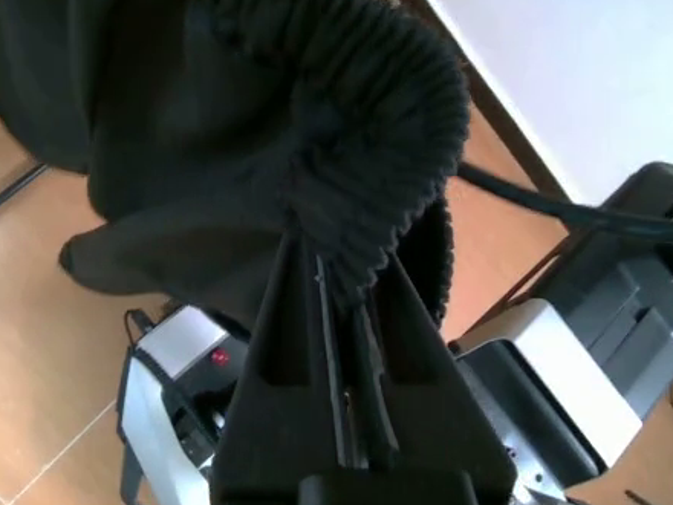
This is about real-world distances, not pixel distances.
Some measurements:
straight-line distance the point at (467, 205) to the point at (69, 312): 1.2 metres
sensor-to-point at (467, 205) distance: 1.7 metres
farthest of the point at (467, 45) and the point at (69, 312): the point at (467, 45)
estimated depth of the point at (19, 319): 1.1 metres
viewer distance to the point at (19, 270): 1.1 metres
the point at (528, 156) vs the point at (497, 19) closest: the point at (497, 19)
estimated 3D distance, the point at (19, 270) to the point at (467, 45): 1.4 metres
